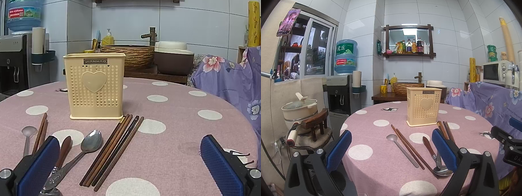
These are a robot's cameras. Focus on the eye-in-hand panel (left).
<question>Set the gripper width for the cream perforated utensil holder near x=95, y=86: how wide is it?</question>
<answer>Somewhere near 13.0 centimeters.</answer>
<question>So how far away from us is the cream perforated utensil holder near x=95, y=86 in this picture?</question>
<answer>The depth is 39.9 centimeters.</answer>
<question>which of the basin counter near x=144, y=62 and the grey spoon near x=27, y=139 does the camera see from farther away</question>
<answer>The basin counter lies farther out.</answer>
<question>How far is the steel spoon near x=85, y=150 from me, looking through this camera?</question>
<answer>The depth is 29.3 centimeters.</answer>
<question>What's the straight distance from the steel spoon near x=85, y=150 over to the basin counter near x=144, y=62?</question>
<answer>That's roughly 87.0 centimeters.</answer>
